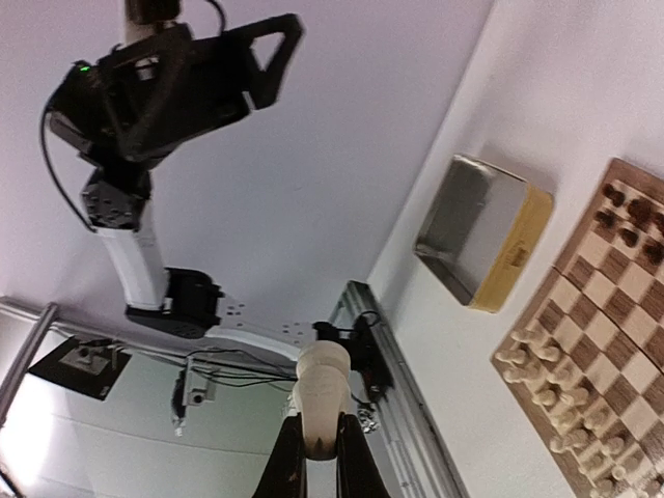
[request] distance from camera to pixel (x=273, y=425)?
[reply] Roughly 170.1cm
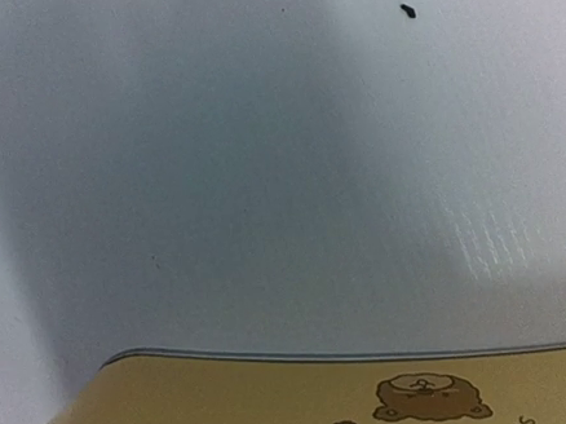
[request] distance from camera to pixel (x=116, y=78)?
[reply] Roughly 10.9cm
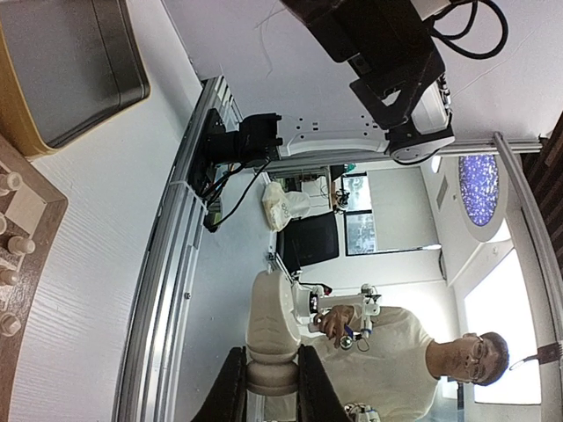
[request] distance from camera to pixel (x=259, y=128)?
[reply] Roughly 50.8cm
